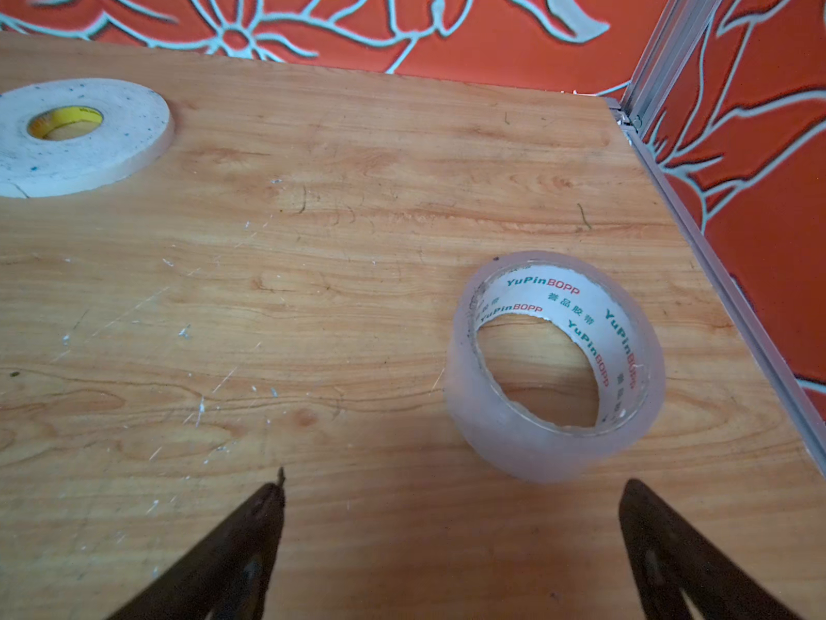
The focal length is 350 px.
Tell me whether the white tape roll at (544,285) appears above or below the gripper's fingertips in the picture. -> Above.
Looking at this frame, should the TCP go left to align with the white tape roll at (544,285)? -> No.
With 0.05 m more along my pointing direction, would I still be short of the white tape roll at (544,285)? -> Yes.
